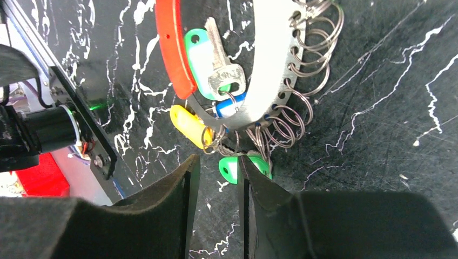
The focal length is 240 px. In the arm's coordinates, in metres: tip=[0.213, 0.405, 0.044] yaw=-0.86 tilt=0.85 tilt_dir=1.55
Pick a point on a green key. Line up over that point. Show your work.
Green key: at (228, 163)
Going straight down, the gripper lands at: (240, 147)
Error right in the picture ≈ -0.010 m
Error up in the picture ≈ -0.015 m
Picture right, in the arm's axes = (cos(yaw), sin(yaw)) = (cos(-0.86), sin(-0.86)) = (0.652, -0.758)
Picture up, in the arm's axes = (-sin(yaw), cos(yaw)) = (0.758, 0.652)
Move = error right × picture right + error up × picture up = -0.010 × (0.652, -0.758) + (-0.015) × (0.758, 0.652) = (-0.018, -0.002) m
Goal = tip + move = (0.213, 0.405) + (-0.018, -0.002) = (0.195, 0.403) m
Length of the move = √((-0.018)² + (-0.002)²) = 0.018 m
Lined up already (within 0.02 m)? 0.018 < 0.02, so yes
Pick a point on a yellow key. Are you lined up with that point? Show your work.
Yellow key: at (186, 123)
Going straight down, the gripper lands at: (240, 147)
Error right in the picture ≈ -0.048 m
Error up in the picture ≈ 0.010 m
Picture right, in the arm's axes = (cos(yaw), sin(yaw)) = (cos(-0.86), sin(-0.86)) = (0.652, -0.758)
Picture up, in the arm's axes = (-sin(yaw), cos(yaw)) = (0.758, 0.652)
Move = error right × picture right + error up × picture up = -0.048 × (0.652, -0.758) + 0.010 × (0.758, 0.652) = (-0.024, 0.043) m
Goal = tip + move = (0.213, 0.405) + (-0.024, 0.043) = (0.189, 0.448) m
Length of the move = √((-0.024)² + 0.043²) = 0.049 m
Lined up (within 0.02 m)? 0.049 ≥ 0.02, so no
